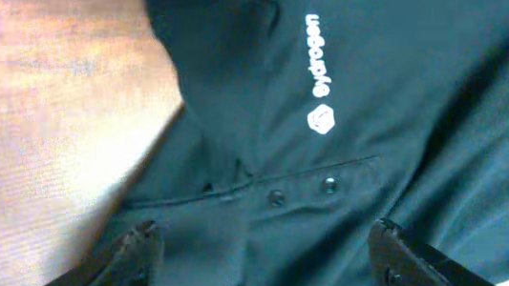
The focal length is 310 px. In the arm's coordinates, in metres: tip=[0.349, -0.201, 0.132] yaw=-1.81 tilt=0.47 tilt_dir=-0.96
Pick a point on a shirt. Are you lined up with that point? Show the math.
Shirt: at (373, 72)
Going straight down, the gripper lands at: (205, 152)
Offset right in the picture: about 0.131 m
Offset up in the picture: about 0.060 m
Picture right, in the arm's axes = (cos(yaw), sin(yaw)) = (cos(-1.81), sin(-1.81)) = (-0.237, -0.972)
Picture up, in the arm's axes = (-sin(yaw), cos(yaw)) = (0.972, -0.237)
Move = offset right * picture right + offset up * picture up = 0.131 * (-0.237, -0.972) + 0.060 * (0.972, -0.237) = (0.027, -0.142) m
Goal = tip + move = (0.349, -0.201) + (0.027, -0.142) = (0.376, -0.343) m
Distance to move = sqrt(0.027^2 + (-0.142)^2) = 0.145 m
Lined up (within 0.02 m)? 0.145 >= 0.02, so no
